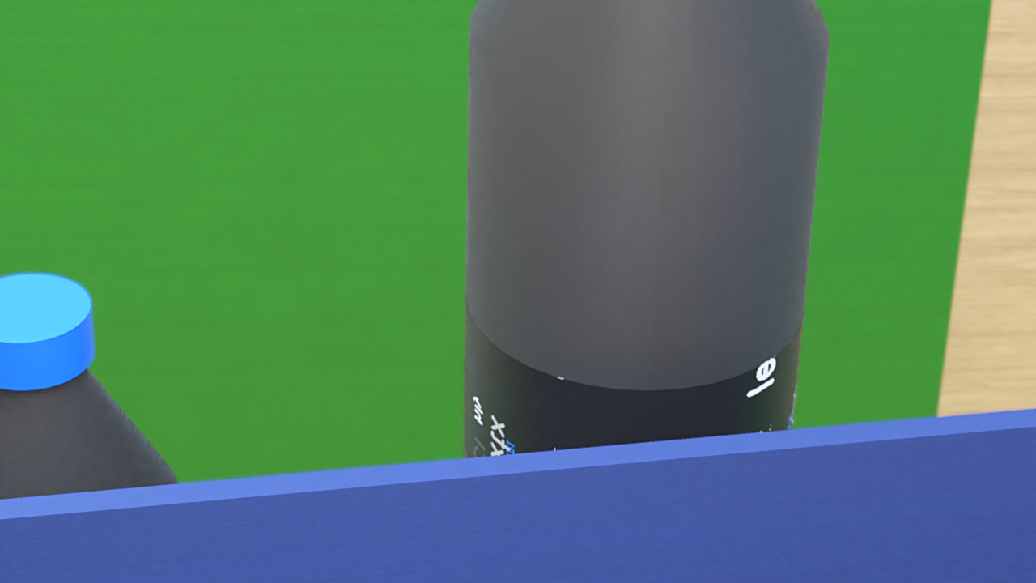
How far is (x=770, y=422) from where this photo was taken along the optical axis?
2.141ft

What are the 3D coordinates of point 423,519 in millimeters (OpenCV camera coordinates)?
(-21, 51, 573)

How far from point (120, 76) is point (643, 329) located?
46.43 inches

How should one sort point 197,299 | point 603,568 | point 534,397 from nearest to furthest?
point 603,568
point 534,397
point 197,299

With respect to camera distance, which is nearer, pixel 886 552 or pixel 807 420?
pixel 886 552

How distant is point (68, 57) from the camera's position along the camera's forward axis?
1736mm

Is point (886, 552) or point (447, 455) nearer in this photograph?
point (886, 552)

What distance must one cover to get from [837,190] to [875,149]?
4.1 centimetres

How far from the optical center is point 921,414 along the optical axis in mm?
1947

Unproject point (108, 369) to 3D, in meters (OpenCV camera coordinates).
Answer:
(-0.301, 0.057, 1.871)

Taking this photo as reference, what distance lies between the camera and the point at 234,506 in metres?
0.561

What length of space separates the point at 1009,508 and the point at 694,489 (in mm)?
79

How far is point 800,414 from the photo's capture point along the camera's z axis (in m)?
1.939

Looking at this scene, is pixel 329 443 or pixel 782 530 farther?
pixel 329 443

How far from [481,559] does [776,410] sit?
108mm

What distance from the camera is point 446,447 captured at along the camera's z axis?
193.0 centimetres

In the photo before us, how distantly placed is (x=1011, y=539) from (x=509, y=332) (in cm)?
13.2

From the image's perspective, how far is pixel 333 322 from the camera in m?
1.864

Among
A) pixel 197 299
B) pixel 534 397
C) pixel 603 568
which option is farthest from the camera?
pixel 197 299

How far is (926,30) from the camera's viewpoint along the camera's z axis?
1.774 metres

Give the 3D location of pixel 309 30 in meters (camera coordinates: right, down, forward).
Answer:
(-0.142, -0.178, 1.739)

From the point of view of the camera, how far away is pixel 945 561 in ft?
1.994

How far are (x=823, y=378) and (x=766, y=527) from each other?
1.342m
